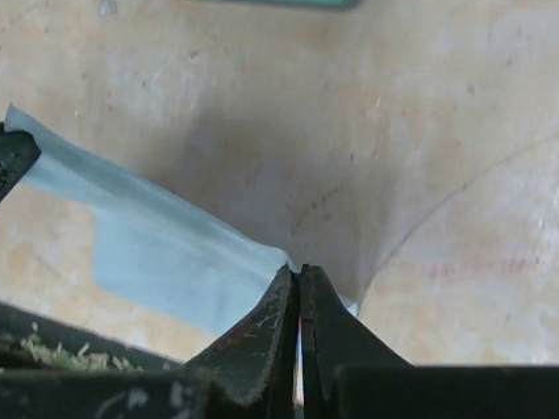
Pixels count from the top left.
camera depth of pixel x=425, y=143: 203 millimeters
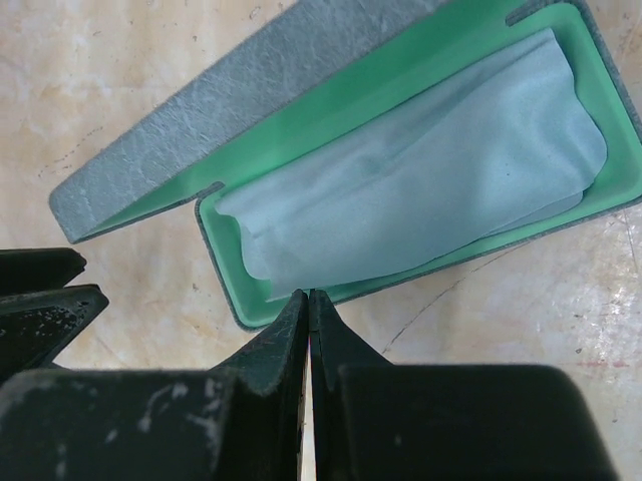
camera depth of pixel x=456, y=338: 155 millimeters
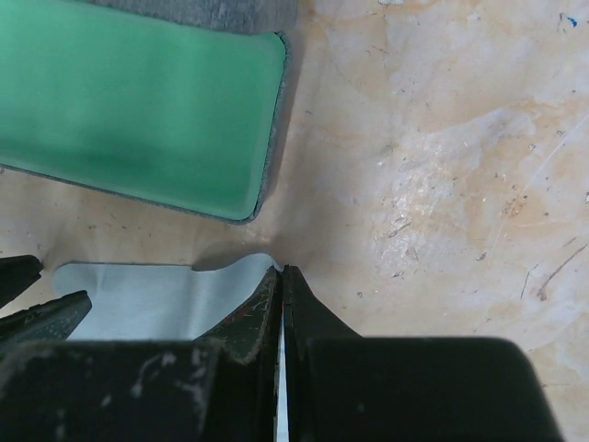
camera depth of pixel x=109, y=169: 139 millimeters
